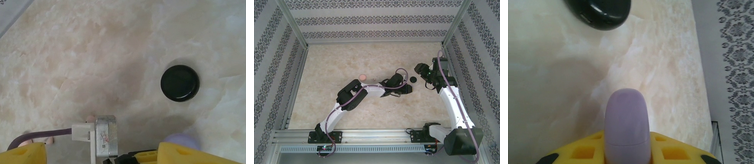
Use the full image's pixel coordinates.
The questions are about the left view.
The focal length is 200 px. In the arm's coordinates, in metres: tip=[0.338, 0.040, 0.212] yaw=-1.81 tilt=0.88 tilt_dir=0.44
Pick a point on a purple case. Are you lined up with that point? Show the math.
Purple case: at (182, 139)
Spot straight below the gripper: (195, 128)
Error right in the picture ≈ -0.013 m
Error up in the picture ≈ -0.014 m
Picture right, in the arm's axes = (cos(yaw), sin(yaw)) = (cos(-1.81), sin(-1.81)) = (-0.237, -0.972)
Picture up, in the arm's axes = (-sin(yaw), cos(yaw)) = (0.972, -0.237)
Move = error right × picture right + error up × picture up = -0.013 × (-0.237, -0.972) + (-0.014) × (0.972, -0.237) = (-0.011, 0.016) m
New position = tip + move = (0.338, 0.040) + (-0.011, 0.016) = (0.327, 0.056) m
Length of the move = √((-0.011)² + 0.016²) = 0.019 m
Lined up (within 0.02 m)? 0.019 < 0.02, so yes
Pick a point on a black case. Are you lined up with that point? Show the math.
Black case: at (180, 83)
Spot straight below the gripper: (195, 128)
Error right in the picture ≈ -0.010 m
Error up in the picture ≈ 0.056 m
Picture right, in the arm's axes = (cos(yaw), sin(yaw)) = (cos(-1.81), sin(-1.81)) = (-0.237, -0.972)
Picture up, in the arm's axes = (-sin(yaw), cos(yaw)) = (0.972, -0.237)
Move = error right × picture right + error up × picture up = -0.010 × (-0.237, -0.972) + 0.056 × (0.972, -0.237) = (0.057, -0.004) m
New position = tip + move = (0.338, 0.040) + (0.057, -0.004) = (0.395, 0.036) m
Length of the move = √(0.057² + (-0.004)²) = 0.057 m
Lined up (within 0.02 m)? 0.057 ≥ 0.02, so no
